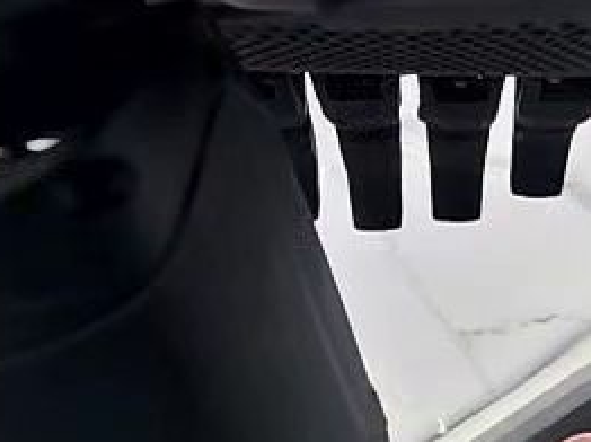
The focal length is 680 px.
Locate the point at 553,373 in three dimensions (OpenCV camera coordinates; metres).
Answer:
(0.216, 0.129, 0.560)

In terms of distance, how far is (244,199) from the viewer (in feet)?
0.200

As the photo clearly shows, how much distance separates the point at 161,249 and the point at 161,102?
1.1cm

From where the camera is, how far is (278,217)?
0.066 meters

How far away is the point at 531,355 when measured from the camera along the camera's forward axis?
59.0cm

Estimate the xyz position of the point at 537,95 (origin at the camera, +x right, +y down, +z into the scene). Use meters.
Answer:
(0.050, -0.025, 0.133)

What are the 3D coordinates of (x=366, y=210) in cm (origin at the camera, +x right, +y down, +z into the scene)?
(1.7, -0.2, 16.6)

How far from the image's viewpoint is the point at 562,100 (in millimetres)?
130

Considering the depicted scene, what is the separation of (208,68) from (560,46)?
4.0 cm

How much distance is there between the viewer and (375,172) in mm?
156

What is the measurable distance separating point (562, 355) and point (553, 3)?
57.5 cm

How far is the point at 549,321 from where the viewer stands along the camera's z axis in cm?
57.9

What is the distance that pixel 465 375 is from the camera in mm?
614

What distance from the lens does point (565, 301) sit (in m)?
0.572

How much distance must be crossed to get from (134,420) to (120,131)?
0.021m

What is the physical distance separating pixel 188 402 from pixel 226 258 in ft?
0.037

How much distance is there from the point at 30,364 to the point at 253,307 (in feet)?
0.055

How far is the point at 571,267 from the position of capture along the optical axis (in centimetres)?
56.5
